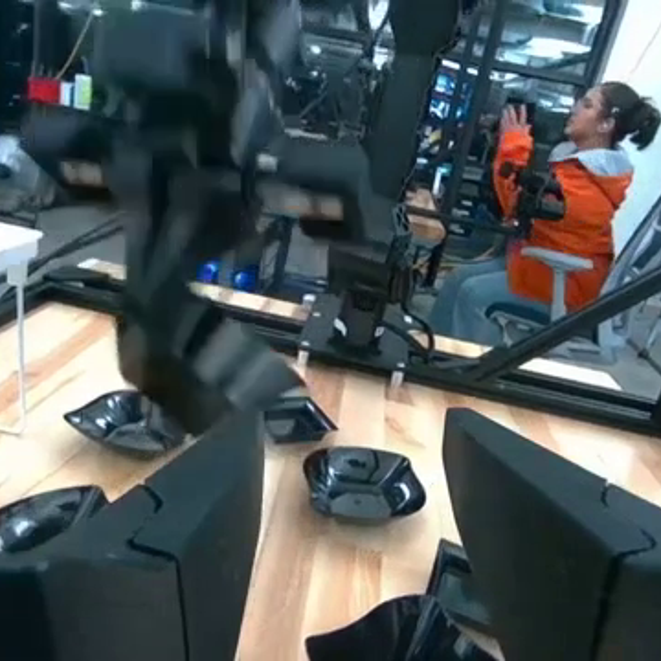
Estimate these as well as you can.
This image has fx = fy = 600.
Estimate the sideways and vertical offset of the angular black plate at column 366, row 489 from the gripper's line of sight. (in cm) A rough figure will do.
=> Go 3 centimetres to the right and 19 centimetres down.
